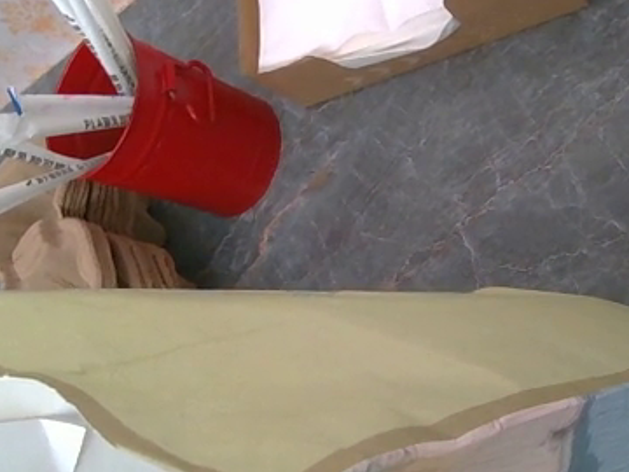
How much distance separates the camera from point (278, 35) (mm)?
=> Maybe 442 millimeters.
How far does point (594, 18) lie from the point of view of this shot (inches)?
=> Approximately 13.8 inches.
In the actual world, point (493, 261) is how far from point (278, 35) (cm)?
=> Close to 19.8 centimeters.
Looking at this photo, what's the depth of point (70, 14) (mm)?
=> Point (70, 14) sits about 379 millimeters away.
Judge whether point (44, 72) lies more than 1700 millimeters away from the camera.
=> No
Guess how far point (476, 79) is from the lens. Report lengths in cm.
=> Maybe 39.5 centimeters.
